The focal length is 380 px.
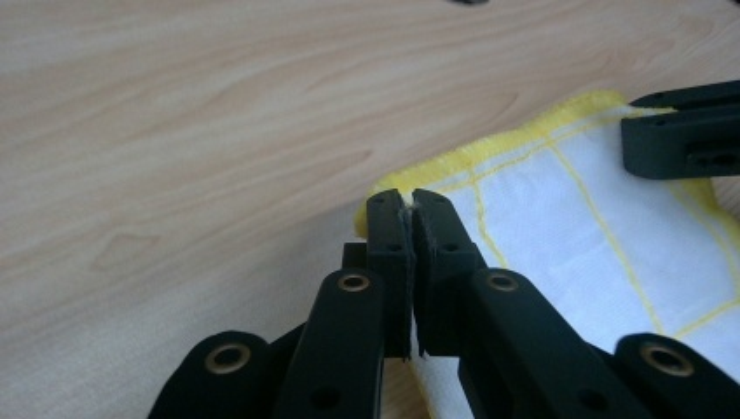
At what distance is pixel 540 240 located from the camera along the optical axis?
0.448 feet

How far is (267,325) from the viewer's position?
125 millimetres

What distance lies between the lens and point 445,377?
0.101m

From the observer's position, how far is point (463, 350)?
0.257 ft

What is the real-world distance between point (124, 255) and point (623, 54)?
0.309 metres

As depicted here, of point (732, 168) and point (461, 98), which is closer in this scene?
point (732, 168)

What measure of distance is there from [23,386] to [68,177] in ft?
0.241

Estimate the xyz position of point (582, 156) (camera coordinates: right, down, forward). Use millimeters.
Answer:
(80, -20, 143)

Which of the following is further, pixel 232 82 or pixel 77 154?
pixel 232 82

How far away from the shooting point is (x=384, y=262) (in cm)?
8.0

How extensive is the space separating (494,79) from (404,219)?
6.15 inches

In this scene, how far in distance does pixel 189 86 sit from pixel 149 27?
0.050 metres

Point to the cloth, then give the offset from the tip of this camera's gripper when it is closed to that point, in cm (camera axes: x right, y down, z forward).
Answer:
(566, 236), offset (6.4, 0.3, 2.8)

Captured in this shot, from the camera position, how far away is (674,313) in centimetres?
14.0

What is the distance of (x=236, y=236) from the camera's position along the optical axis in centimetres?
14.0

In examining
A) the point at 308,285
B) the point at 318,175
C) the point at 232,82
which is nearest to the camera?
the point at 308,285

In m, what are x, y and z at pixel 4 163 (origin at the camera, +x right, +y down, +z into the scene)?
(-0.137, -0.017, 0.141)

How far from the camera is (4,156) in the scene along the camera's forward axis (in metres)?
0.142
